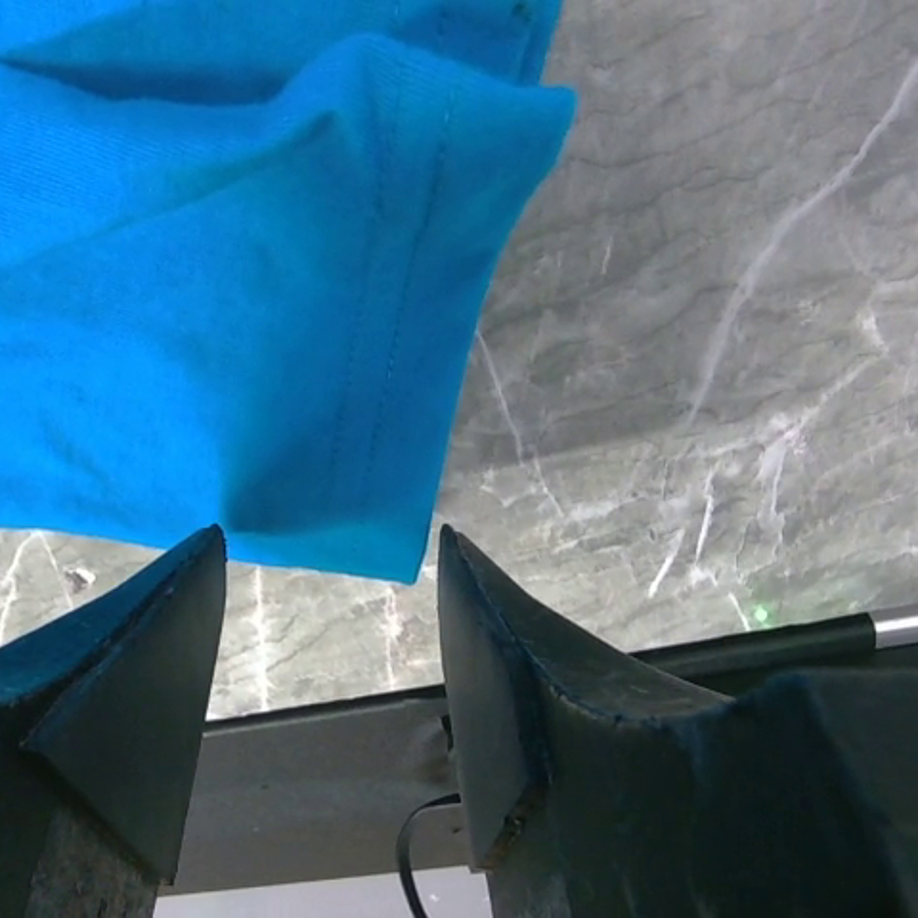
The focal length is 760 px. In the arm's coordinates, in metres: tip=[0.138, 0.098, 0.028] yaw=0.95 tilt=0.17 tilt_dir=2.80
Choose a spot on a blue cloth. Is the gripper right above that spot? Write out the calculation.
Blue cloth: pixel (117, 268)
Where the gripper would land: (334, 498)
Gap right in the picture: about -0.037 m
Gap up in the picture: about 0.050 m
Picture right, in the arm's axes = (cos(yaw), sin(yaw)) = (cos(0.95), sin(0.95)) = (0.582, 0.813)
Picture up, in the arm's axes = (-sin(yaw), cos(yaw)) = (-0.813, 0.582)
Move = gap right * picture right + gap up * picture up = -0.037 * (0.582, 0.813) + 0.050 * (-0.813, 0.582) = (-0.062, -0.001) m
Target = tip + move = (0.138, 0.098) + (-0.062, -0.001) = (0.076, 0.097) m
Distance to move = sqrt((-0.062)^2 + (-0.001)^2) = 0.062 m
Lined up (within 0.02 m)? 0.062 >= 0.02, so no
